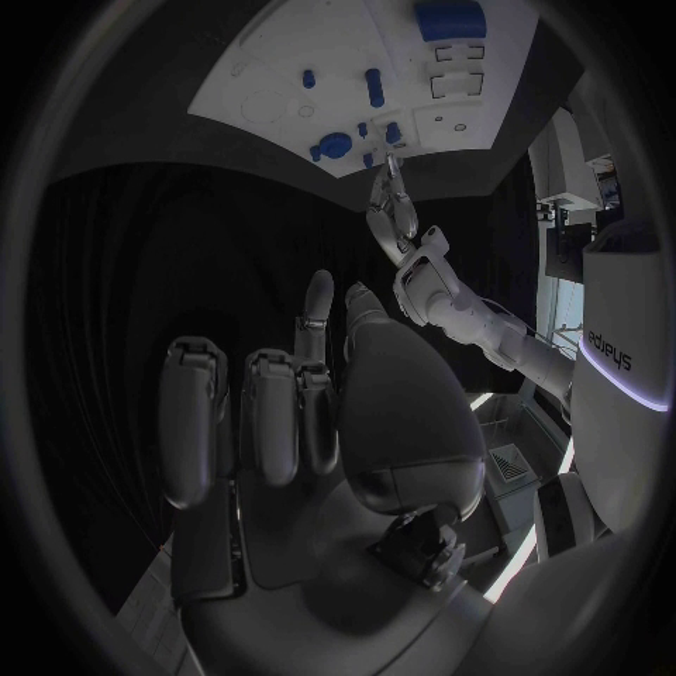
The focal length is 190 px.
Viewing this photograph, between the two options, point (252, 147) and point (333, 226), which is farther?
point (333, 226)

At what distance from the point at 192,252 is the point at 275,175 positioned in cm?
24.7

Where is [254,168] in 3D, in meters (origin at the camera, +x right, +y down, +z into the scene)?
(-0.172, -0.294, 0.327)

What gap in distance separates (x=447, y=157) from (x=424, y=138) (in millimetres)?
124

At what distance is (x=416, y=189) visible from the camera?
55.7 cm

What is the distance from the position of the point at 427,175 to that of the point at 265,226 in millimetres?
471

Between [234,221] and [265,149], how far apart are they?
0.441 ft

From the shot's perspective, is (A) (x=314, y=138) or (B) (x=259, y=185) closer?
(A) (x=314, y=138)

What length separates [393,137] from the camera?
0.755 ft

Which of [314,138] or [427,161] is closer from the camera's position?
[314,138]

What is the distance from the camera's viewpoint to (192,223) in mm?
265

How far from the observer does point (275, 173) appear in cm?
37.3

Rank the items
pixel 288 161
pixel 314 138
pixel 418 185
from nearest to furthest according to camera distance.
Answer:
pixel 314 138
pixel 288 161
pixel 418 185

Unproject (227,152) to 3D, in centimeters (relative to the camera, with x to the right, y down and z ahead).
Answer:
(-19.1, -26.7, 24.6)

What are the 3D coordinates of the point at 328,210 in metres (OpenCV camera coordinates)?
(-0.016, -0.364, 0.620)

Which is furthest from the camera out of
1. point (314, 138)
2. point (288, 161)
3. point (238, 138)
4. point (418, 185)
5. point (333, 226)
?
point (333, 226)

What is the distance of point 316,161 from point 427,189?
46.3 cm

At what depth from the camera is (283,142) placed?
0.859ft

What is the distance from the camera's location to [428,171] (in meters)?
0.41

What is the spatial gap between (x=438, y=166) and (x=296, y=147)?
1.216ft

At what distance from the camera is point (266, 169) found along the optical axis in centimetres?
34.6

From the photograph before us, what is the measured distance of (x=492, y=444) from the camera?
1.99m

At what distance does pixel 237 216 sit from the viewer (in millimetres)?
340
